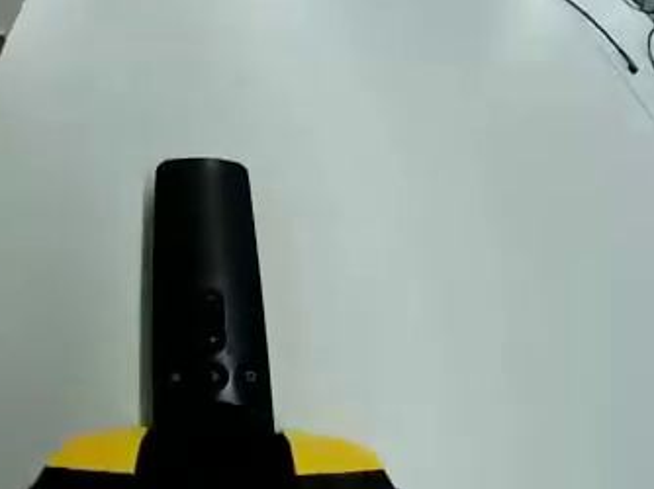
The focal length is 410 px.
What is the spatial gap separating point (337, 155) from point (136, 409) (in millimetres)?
135

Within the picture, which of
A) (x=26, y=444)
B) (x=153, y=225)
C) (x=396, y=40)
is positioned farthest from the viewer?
(x=396, y=40)

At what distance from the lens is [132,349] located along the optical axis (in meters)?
0.13

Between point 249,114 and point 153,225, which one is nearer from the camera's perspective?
point 153,225

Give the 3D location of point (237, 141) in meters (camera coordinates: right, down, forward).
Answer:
(-0.039, -0.047, 0.179)

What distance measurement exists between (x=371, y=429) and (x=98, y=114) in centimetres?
18.5

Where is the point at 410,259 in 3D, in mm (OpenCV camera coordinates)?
(35, 6, 168)

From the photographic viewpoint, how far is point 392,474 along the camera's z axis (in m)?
0.13

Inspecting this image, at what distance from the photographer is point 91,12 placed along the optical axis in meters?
0.21

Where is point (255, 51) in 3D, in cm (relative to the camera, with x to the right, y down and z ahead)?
(-3.5, -10.9, 21.3)

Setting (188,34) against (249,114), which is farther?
(188,34)

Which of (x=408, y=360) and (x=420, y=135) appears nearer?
(x=408, y=360)

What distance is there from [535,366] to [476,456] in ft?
0.16

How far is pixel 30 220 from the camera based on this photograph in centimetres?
13.9

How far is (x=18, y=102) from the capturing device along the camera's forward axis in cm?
16.6

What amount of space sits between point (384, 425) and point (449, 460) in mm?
31

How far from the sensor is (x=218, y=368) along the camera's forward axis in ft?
0.38

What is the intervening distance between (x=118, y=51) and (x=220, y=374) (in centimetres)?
19.2

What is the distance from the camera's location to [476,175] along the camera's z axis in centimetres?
20.1

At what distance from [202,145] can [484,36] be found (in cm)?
24.8

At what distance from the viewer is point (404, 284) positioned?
0.532 feet

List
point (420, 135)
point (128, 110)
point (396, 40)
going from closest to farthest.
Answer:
point (128, 110)
point (420, 135)
point (396, 40)

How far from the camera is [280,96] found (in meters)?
0.20
